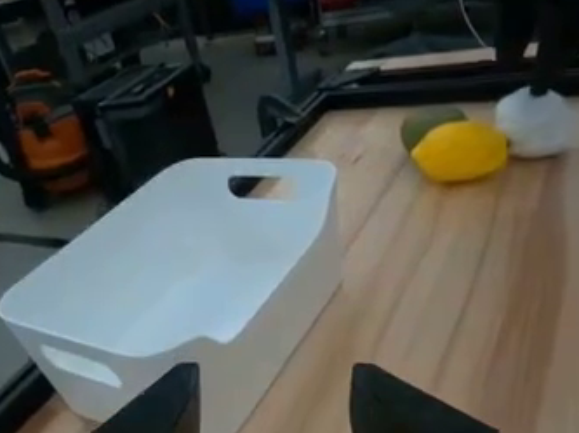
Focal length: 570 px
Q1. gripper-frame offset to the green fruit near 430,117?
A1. right by 15.8 centimeters, up by 3.5 centimeters, forward by 40.7 centimeters

